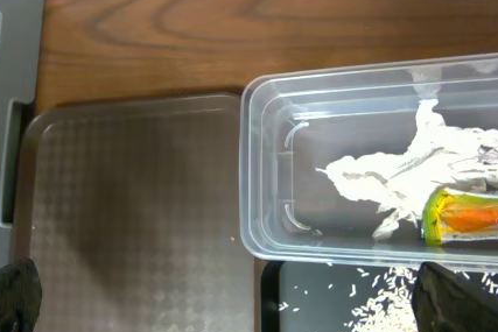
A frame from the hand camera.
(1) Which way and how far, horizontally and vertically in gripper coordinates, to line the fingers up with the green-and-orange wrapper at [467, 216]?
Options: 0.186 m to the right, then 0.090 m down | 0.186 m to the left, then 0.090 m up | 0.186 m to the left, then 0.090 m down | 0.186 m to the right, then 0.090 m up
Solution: 0.186 m to the right, then 0.090 m down
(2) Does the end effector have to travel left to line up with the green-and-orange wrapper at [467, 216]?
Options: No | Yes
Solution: No
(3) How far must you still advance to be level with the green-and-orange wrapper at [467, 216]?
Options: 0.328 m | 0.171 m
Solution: 0.171 m
